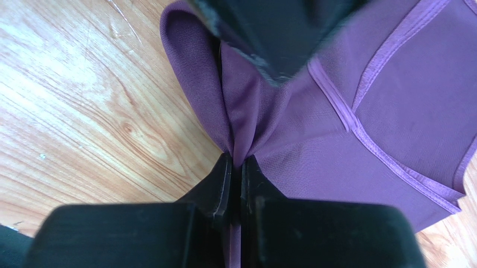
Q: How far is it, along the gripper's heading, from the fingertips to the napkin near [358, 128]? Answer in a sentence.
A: In the pointing direction, the distance still to close between the jaws and the napkin near [358, 128] is 4.0 cm.
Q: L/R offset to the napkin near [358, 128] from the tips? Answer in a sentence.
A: The TCP must translate sideways to align with the napkin near [358, 128], by 9.6 cm to the right.
